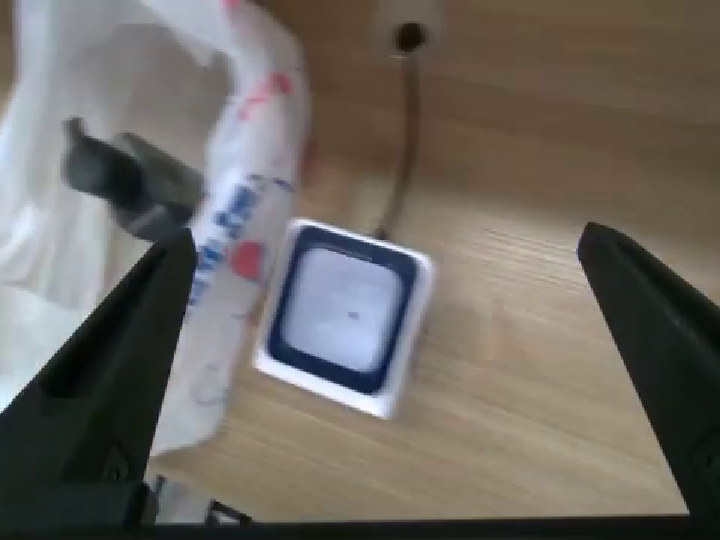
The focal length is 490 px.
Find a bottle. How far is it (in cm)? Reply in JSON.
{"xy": [149, 186], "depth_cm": 30.3}
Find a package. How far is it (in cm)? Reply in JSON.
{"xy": [176, 72], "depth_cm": 40.7}
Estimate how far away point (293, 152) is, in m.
0.326
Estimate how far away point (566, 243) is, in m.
0.338
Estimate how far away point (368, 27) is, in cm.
39.8
